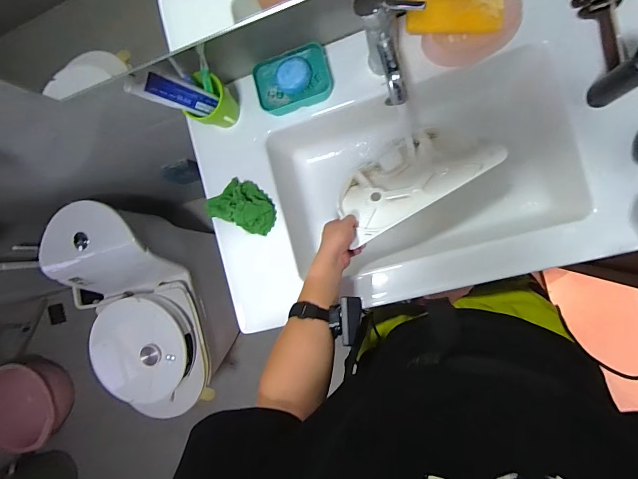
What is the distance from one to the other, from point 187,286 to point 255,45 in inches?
30.30

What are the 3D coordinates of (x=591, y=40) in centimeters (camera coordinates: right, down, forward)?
(42.6, -31.0, 56.6)

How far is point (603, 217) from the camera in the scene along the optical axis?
0.572 meters

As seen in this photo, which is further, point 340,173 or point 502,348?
point 340,173

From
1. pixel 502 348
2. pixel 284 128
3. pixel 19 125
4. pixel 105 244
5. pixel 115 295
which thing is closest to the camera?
pixel 502 348

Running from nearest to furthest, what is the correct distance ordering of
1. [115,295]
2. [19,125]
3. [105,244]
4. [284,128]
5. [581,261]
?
[581,261]
[284,128]
[19,125]
[105,244]
[115,295]

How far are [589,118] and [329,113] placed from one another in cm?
44.4

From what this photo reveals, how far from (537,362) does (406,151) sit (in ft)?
1.388

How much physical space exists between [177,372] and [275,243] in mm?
646

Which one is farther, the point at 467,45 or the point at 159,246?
the point at 159,246

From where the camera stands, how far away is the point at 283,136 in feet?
2.431

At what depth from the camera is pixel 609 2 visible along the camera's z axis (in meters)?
0.538

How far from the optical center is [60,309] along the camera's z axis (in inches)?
65.51

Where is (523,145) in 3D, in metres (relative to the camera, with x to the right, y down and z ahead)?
(0.382, -0.176, 0.679)

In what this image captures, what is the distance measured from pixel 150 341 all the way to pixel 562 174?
1110 millimetres

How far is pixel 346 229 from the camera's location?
0.622 metres

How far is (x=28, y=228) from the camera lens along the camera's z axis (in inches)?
45.68

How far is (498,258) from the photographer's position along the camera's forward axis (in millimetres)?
607

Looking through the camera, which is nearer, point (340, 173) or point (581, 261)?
point (581, 261)

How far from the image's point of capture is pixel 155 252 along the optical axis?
1.196m

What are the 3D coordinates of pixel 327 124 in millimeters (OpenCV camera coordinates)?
(19, -239, 751)

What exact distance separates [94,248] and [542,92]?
1.164 m

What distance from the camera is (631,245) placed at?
0.556 m
